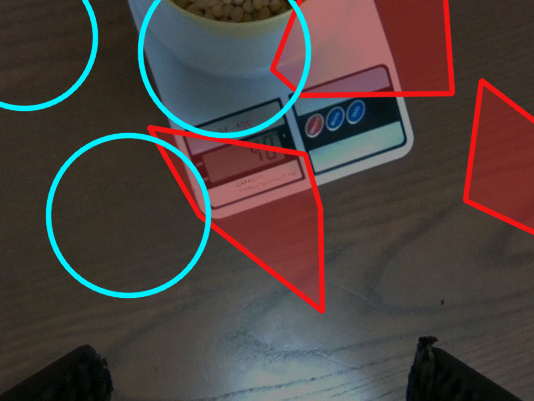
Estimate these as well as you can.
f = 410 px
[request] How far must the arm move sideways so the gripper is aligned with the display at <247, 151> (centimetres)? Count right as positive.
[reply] -0.9
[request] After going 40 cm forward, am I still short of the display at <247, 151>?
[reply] No.
